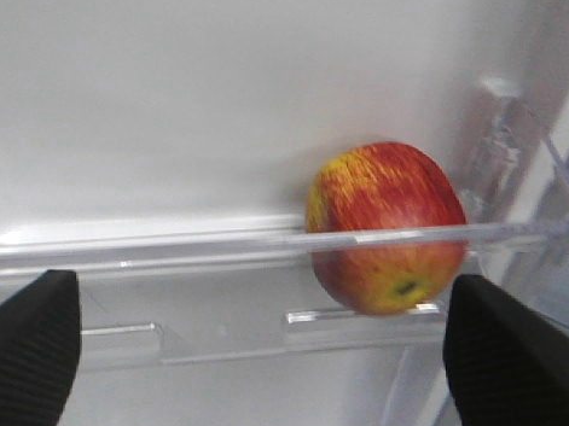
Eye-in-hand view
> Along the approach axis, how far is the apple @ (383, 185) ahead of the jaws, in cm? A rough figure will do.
Approximately 13 centimetres.
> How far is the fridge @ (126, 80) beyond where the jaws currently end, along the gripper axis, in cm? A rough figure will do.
Approximately 14 centimetres.
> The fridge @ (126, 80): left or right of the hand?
Left.
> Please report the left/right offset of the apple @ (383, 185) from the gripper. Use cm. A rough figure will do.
Right: 5 centimetres.
